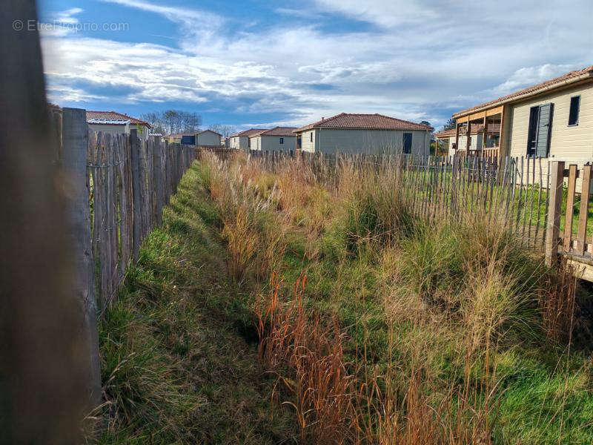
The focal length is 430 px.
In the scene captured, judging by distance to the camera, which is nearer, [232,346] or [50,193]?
[50,193]

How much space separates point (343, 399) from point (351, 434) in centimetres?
28

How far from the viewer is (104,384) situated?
223cm

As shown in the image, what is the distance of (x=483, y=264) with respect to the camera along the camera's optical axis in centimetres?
474

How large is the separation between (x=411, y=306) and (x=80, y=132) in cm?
317

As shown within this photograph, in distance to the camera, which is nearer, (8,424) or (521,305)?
(8,424)

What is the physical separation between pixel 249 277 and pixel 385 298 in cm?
182

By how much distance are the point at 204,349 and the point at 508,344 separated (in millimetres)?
2737

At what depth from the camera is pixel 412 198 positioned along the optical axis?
22.3 ft

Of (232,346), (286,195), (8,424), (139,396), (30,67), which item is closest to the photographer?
(30,67)

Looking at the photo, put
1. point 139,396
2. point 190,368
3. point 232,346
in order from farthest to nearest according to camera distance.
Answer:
point 232,346, point 190,368, point 139,396

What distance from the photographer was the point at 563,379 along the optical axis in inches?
143

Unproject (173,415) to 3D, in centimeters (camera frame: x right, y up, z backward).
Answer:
(-68, -106, -238)

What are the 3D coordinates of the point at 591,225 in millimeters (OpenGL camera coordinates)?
(5226, -46, -7688)

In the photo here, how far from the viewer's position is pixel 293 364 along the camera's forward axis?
329 centimetres

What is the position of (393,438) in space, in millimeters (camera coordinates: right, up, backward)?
(480, -1073, -2158)

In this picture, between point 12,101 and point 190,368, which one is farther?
point 190,368

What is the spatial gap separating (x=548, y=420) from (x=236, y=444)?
88.0 inches

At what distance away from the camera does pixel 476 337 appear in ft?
11.6

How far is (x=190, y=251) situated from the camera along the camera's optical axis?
4.71 metres

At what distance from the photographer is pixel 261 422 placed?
9.17 ft

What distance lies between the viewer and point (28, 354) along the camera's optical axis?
1627mm

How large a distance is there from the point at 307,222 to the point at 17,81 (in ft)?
20.9
